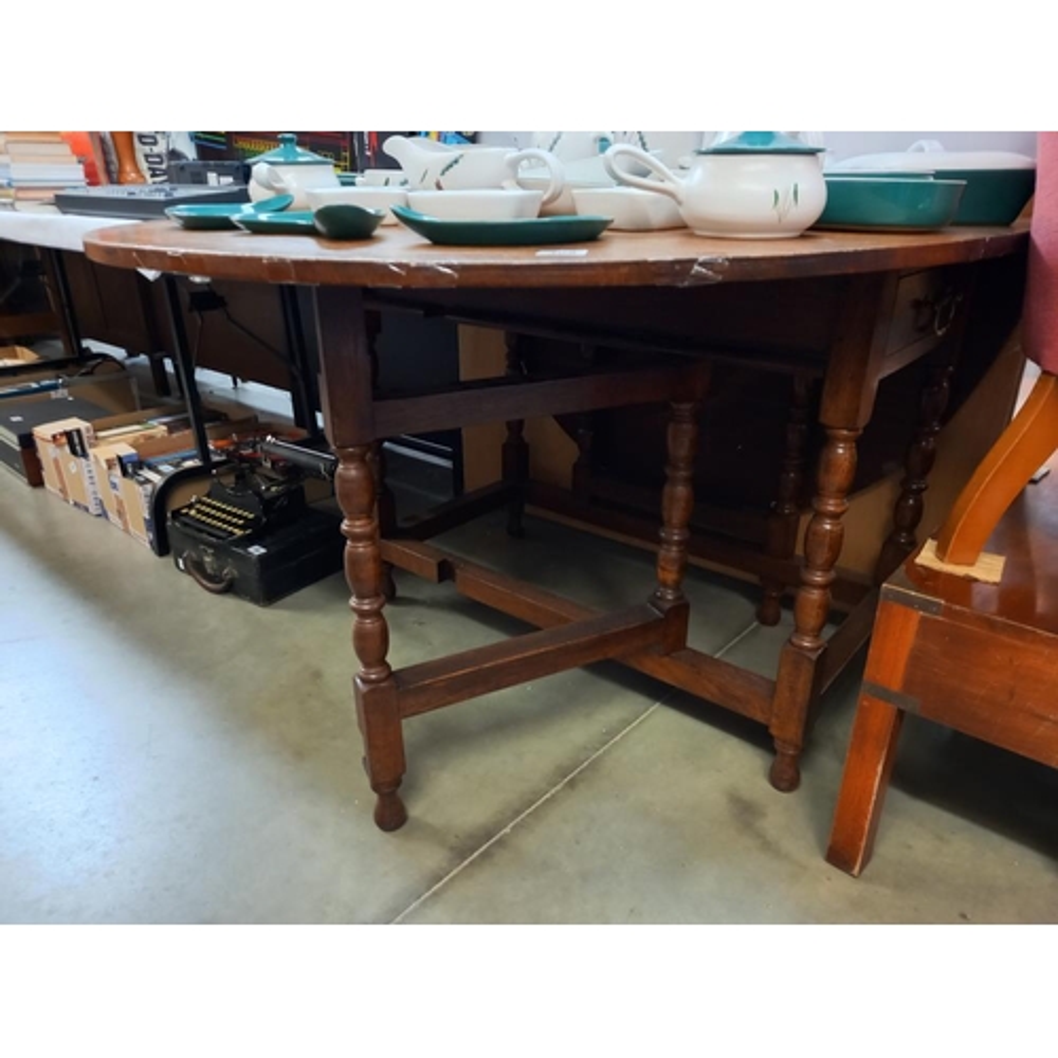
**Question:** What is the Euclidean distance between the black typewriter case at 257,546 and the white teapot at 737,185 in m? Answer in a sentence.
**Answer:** The Euclidean distance from the black typewriter case at 257,546 to the white teapot at 737,185 measures 1.14 metres.

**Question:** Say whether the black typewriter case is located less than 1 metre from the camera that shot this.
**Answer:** No.

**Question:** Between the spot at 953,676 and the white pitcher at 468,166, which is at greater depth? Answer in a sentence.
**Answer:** Looking at the spot at 953,676 and the white pitcher at 468,166, the one further back is the white pitcher at 468,166.

